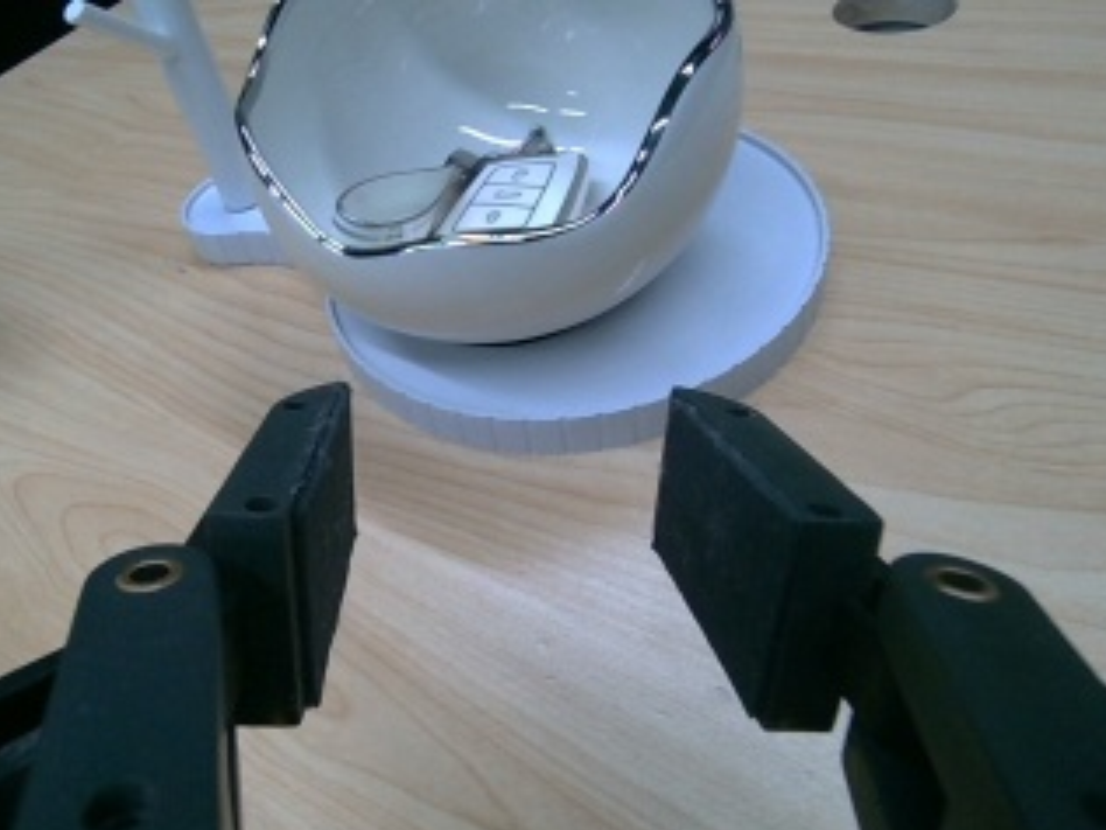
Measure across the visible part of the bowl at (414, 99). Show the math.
Actual size ≈ 11.6 cm
Edge pixels: (253, 171), (722, 171)
Apparent size = 722 - 253 = 469 px
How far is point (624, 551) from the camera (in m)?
0.20
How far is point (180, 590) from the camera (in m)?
0.07
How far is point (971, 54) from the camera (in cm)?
30.8
